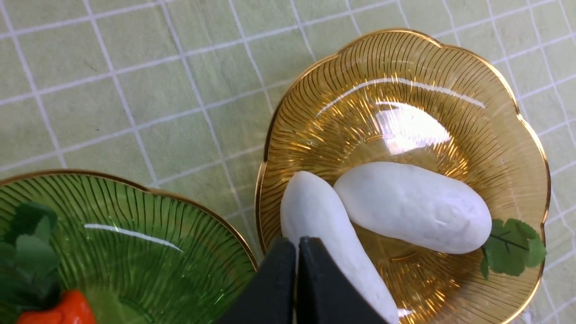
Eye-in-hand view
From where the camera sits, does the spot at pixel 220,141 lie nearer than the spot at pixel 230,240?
no
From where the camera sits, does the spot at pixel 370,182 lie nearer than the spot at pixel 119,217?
no
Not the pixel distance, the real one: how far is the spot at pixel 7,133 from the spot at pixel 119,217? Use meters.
0.091 meters
